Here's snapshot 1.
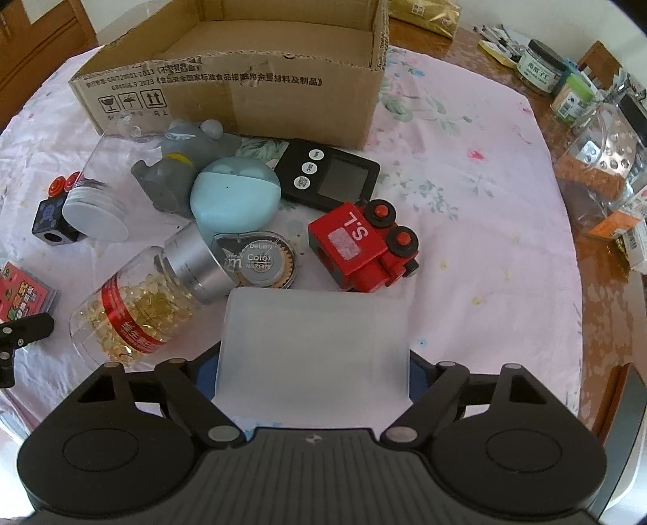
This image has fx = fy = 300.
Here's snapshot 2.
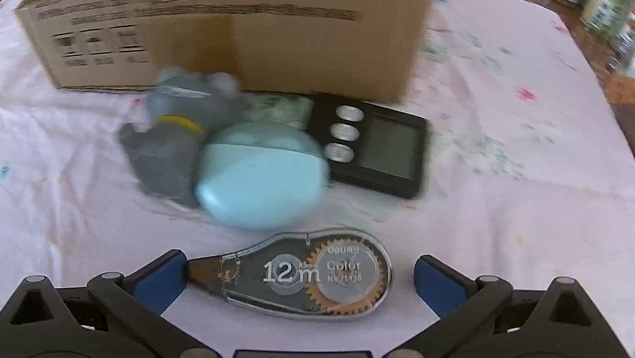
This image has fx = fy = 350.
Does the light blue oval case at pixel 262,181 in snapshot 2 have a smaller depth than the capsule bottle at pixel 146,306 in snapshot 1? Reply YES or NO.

NO.

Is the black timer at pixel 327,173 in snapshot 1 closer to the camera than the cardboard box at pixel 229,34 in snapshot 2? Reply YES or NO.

NO.

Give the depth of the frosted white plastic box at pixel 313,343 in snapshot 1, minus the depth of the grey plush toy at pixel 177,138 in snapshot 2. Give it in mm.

-32mm.

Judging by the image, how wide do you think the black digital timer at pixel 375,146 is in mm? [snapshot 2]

Approx. 65mm.

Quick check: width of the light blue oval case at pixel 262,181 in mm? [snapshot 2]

Approx. 58mm.

